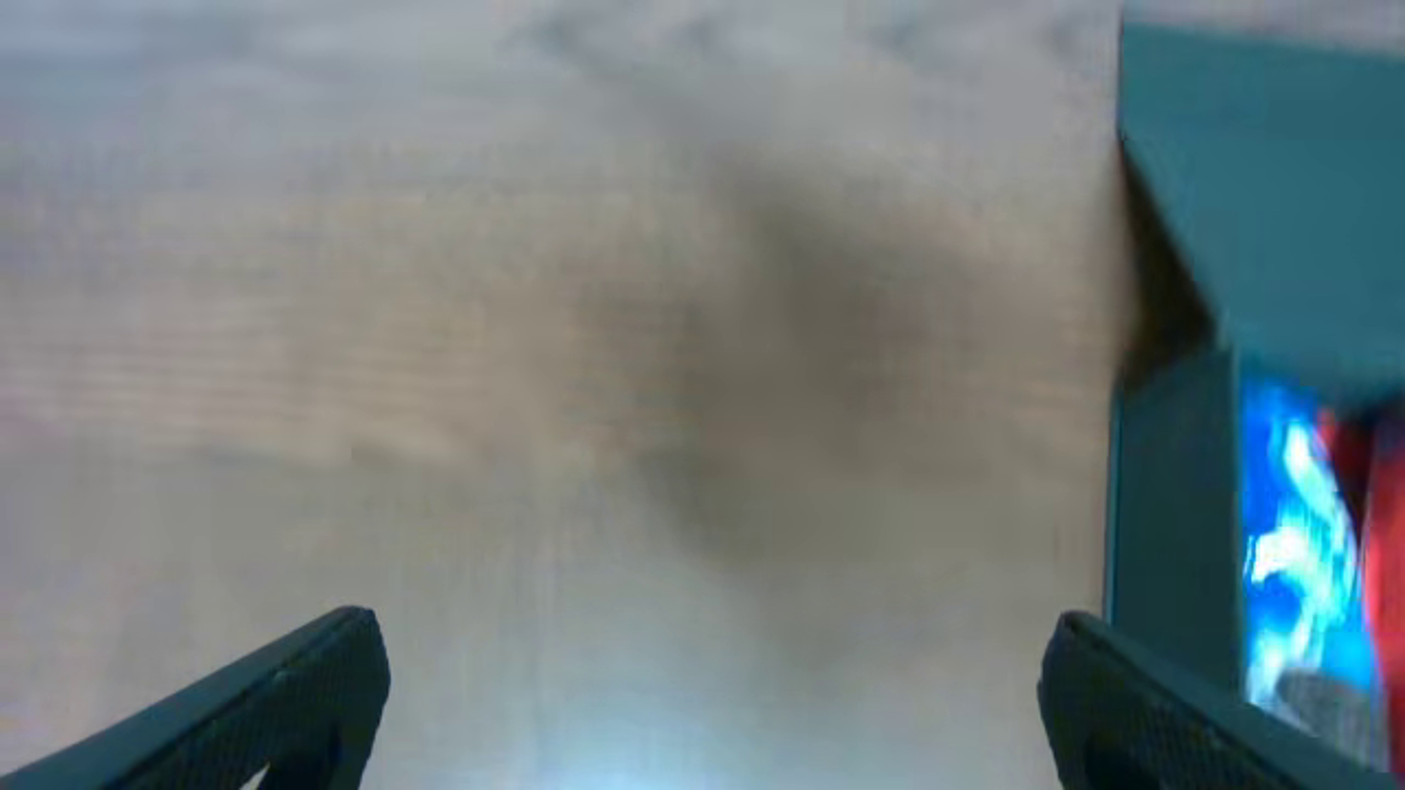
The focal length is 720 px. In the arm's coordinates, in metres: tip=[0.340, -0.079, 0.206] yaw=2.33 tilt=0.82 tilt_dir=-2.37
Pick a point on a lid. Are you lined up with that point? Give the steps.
Lid: at (1261, 121)
Where the gripper would land if it went straight down: (710, 659)
Gap right in the image: about 0.294 m
Gap up in the image: about 0.271 m
Image right, in the arm's axes = (cos(yaw), sin(yaw)) = (cos(2.33), sin(2.33)) = (-0.688, 0.725)
Image up, in the arm's axes = (-sin(yaw), cos(yaw)) = (-0.725, -0.688)
Move = gap right * image right + gap up * image up = 0.294 * (-0.688, 0.725) + 0.271 * (-0.725, -0.688) = (-0.399, 0.027) m
Target = tip + move = (0.340, -0.079) + (-0.399, 0.027) = (-0.059, -0.052) m
Length of the move = sqrt((-0.399)^2 + 0.027^2) = 0.400 m
Lined up (within 0.02 m)? 0.400 >= 0.02, so no
